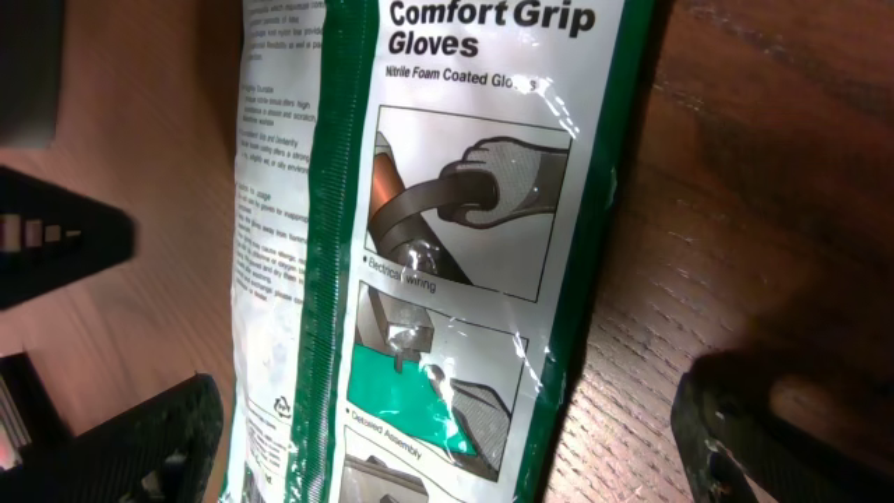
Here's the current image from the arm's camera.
Measured along the approach axis, the fingertips are short of the package @ (475, 210) by 3.0 centimetres.
In the gripper's camera frame, the direction toward the package @ (475, 210) is up.
For the fingers to line up with the package @ (475, 210), the hand should shift 0.8 centimetres right.
